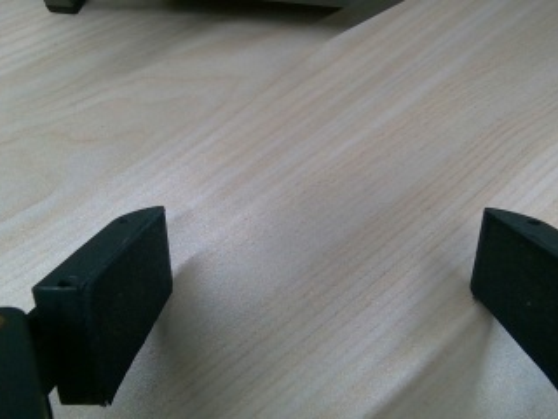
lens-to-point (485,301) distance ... 0.094 m
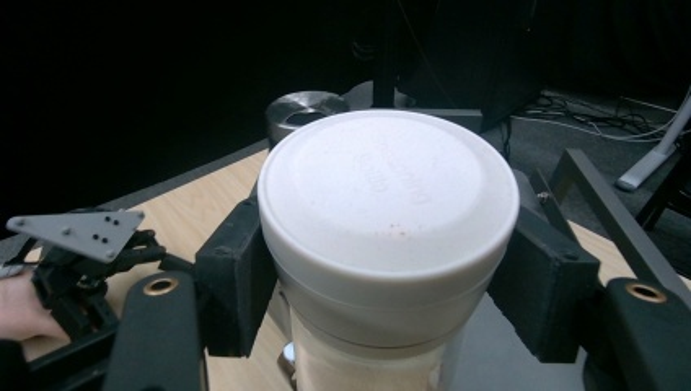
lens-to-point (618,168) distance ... 1.609 m
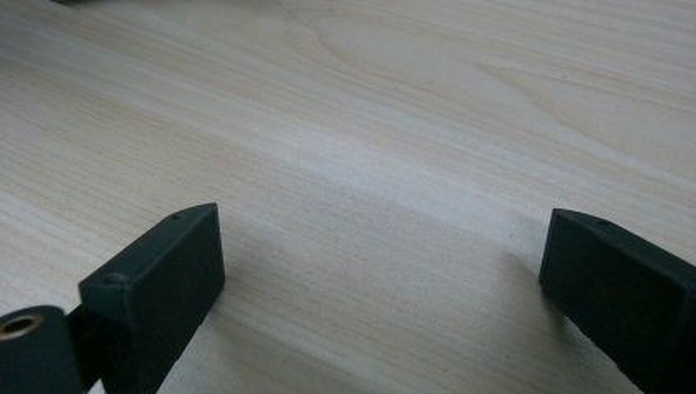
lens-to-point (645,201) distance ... 0.071 m
